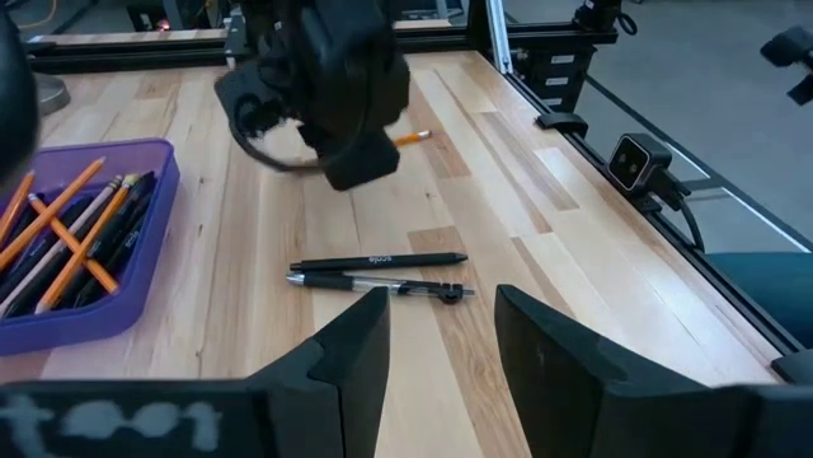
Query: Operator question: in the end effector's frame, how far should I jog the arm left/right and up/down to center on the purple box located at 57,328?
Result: 236 millimeters to the left, 91 millimeters down
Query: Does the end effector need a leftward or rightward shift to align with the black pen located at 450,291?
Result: right
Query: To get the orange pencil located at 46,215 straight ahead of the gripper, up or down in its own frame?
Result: down
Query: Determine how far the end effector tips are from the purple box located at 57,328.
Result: approx. 284 millimeters
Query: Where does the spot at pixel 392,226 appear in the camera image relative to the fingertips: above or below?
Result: above
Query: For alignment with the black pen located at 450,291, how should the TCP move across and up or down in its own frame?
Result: 20 millimeters to the right, 93 millimeters down
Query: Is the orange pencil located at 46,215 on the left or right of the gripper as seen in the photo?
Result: left
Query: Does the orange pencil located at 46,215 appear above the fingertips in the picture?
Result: yes
